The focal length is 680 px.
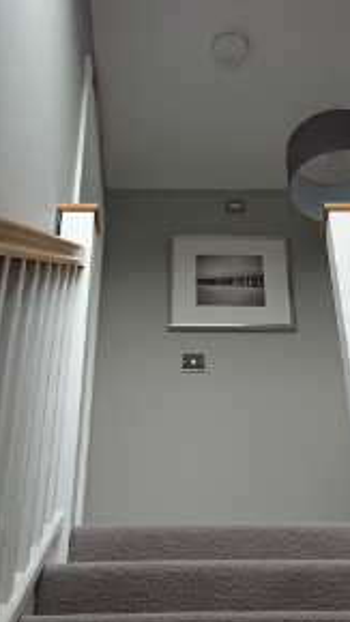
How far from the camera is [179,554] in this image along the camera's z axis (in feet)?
6.26

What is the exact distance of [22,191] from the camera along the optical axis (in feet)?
6.59

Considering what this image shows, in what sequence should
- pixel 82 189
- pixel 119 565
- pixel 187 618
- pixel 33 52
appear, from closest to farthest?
pixel 187 618 → pixel 119 565 → pixel 33 52 → pixel 82 189

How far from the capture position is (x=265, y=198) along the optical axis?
174 inches

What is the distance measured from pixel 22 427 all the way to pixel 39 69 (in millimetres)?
1273

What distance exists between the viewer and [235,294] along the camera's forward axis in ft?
13.5

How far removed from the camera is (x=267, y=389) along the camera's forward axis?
3882 millimetres

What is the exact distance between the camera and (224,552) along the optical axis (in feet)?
6.29

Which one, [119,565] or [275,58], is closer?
[119,565]

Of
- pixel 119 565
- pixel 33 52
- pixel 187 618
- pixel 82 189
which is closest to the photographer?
pixel 187 618

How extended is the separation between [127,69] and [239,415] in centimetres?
201

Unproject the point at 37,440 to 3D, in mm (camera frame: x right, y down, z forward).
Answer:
(-321, 304, 1638)

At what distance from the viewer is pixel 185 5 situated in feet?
11.2

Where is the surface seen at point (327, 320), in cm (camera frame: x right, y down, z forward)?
(92, 6, 407)

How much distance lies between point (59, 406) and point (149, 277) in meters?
2.31

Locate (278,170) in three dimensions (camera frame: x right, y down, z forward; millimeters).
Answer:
(665, -905, 4349)

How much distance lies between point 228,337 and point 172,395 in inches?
18.7

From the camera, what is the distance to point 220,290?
4114 mm

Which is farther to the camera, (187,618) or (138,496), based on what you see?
(138,496)

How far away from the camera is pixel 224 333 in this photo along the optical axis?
13.2ft

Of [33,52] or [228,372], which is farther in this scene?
[228,372]

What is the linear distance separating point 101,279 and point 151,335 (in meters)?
0.47

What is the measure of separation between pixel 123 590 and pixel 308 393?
8.08 feet
